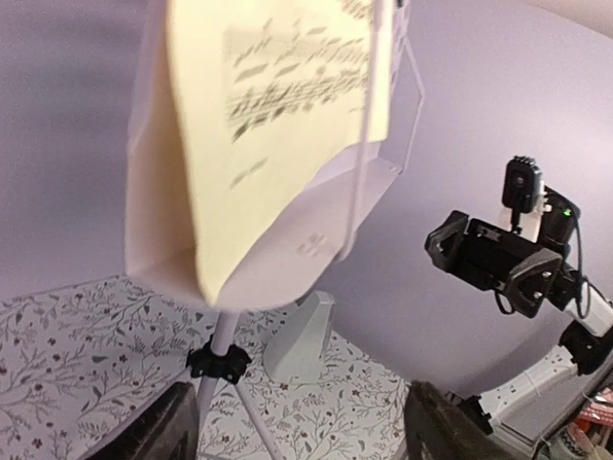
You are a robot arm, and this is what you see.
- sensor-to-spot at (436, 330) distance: 31.5 inches
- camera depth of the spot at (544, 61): 22.7 inches
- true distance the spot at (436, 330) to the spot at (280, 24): 32.9 inches
